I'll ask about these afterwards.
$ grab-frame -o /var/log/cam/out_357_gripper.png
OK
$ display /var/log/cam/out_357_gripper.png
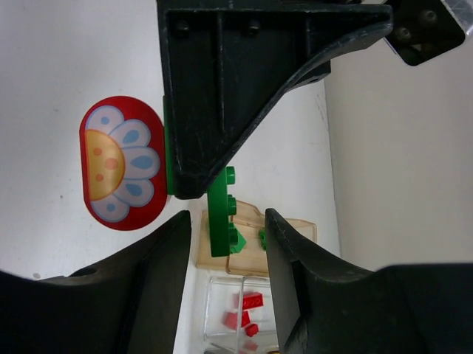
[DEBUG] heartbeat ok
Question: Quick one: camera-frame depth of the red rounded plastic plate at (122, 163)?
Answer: Around 5 inches.

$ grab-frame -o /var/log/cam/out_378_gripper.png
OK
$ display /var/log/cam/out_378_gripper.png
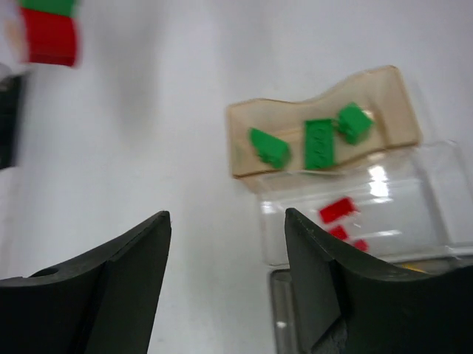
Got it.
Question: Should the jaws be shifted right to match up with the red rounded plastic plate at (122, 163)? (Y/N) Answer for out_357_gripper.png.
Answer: N

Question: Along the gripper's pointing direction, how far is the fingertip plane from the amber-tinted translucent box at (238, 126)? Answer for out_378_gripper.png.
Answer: About 6 inches.

